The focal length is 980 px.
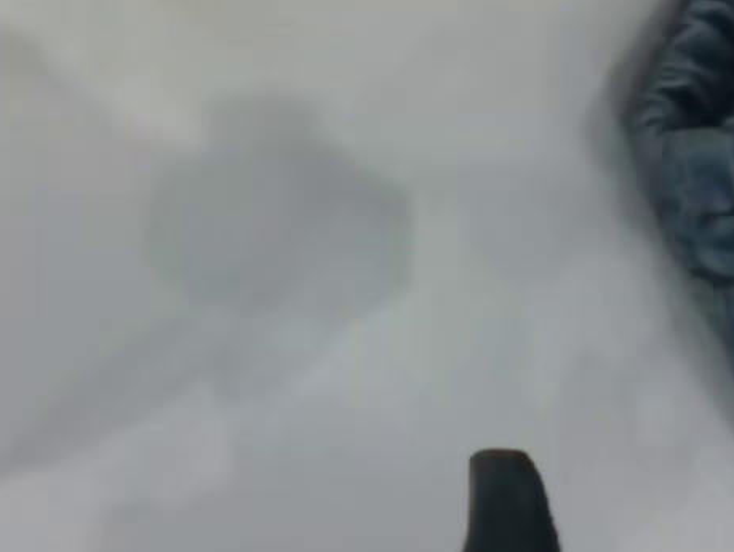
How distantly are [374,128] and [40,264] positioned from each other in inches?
2.66

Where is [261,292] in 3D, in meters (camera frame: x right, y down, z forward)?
(-0.020, 0.003, 0.189)

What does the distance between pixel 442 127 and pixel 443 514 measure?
0.090 meters

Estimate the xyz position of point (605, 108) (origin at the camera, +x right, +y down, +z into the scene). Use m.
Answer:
(0.053, -0.037, 0.219)

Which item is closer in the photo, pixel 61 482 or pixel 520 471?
pixel 520 471

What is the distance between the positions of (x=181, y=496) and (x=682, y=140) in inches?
4.89

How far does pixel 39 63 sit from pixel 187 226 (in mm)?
37

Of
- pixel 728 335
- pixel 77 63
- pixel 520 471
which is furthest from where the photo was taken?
pixel 728 335

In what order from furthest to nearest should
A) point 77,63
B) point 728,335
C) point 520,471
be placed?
point 728,335, point 77,63, point 520,471

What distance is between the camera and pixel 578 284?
0.228m

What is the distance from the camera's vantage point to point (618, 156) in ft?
0.734

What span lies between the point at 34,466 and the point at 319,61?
9.0 centimetres

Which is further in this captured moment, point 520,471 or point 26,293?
point 26,293

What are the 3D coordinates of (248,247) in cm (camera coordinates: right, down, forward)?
(-2.2, -0.5, 18.6)

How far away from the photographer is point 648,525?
0.873 ft

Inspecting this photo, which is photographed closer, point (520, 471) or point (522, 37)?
point (520, 471)

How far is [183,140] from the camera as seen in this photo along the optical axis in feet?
0.572

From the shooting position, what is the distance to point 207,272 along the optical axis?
0.600 ft

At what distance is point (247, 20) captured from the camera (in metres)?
0.175

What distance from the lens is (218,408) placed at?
0.191m

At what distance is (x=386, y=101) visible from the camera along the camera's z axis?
19.2 centimetres

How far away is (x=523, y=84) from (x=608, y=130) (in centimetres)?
2.7

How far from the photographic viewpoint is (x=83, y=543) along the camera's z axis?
0.606ft
